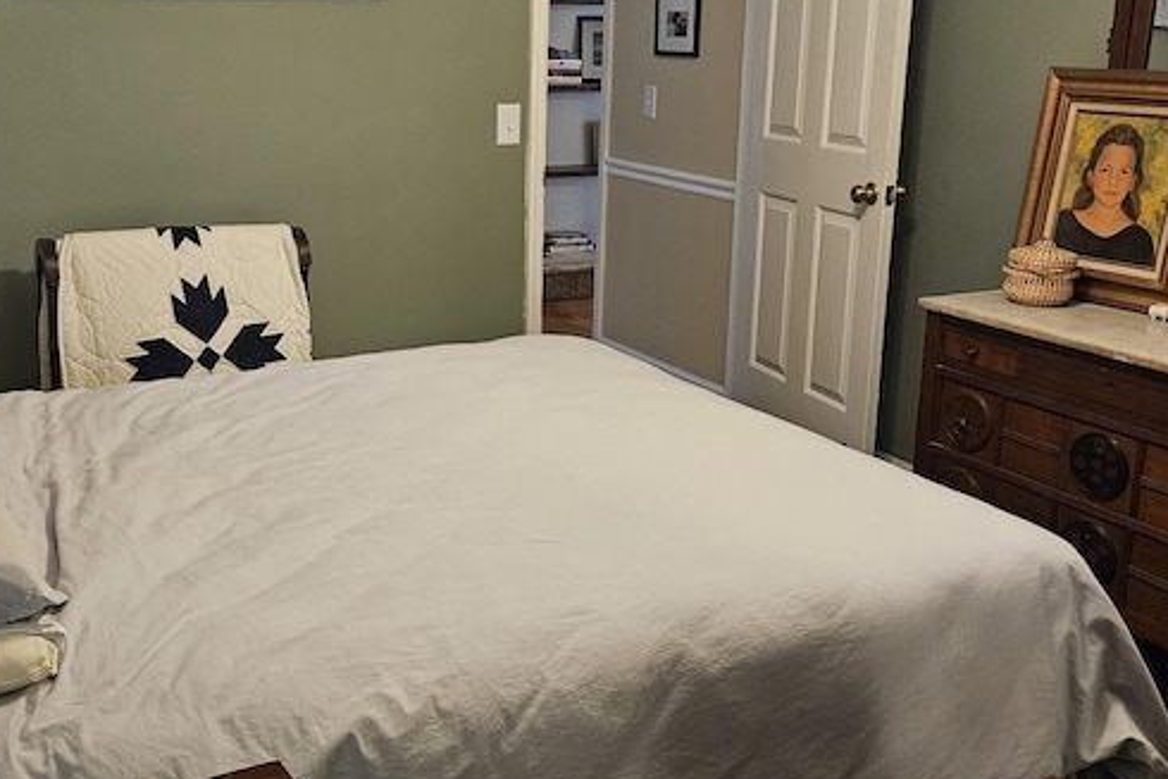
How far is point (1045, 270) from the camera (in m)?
3.160
